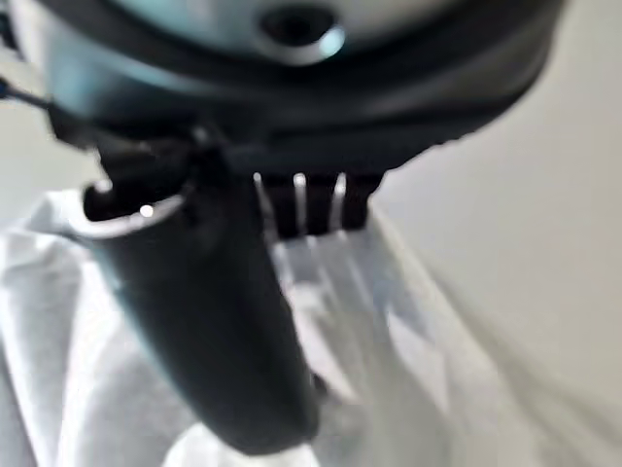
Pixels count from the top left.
The z-distance from the camera to the surface at (570, 342) is 0.360 meters.
From the viewpoint of this photo, the surface at (202, 237) is 0.059 meters away.
From the viewpoint of this photo, the surface at (274, 278) is 0.078 meters away.
Along the camera's viewing axis, the surface at (589, 290) is 0.352 meters out.
The range from the camera to the surface at (137, 68) is 0.043 meters.
The estimated depth of the surface at (586, 37) from the camera is 0.358 meters.
The surface at (349, 180) sits 0.134 meters from the camera.
